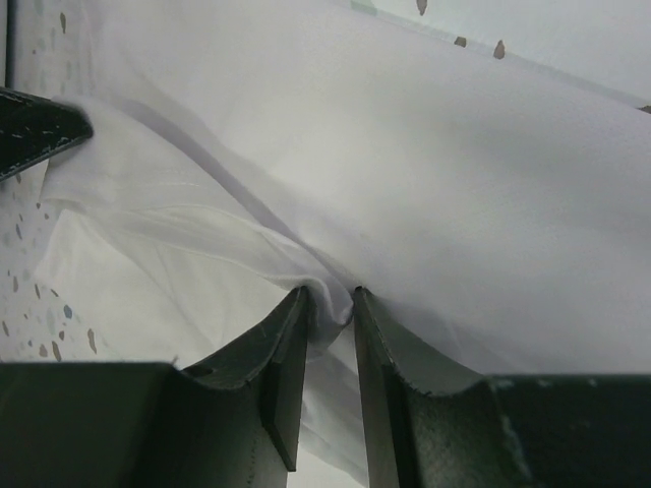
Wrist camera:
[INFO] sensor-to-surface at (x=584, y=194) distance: 10 centimetres
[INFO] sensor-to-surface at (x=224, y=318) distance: 19 centimetres
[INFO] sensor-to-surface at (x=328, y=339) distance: 16 centimetres
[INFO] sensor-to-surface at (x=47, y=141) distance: 17 centimetres
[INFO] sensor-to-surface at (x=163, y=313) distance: 23 centimetres
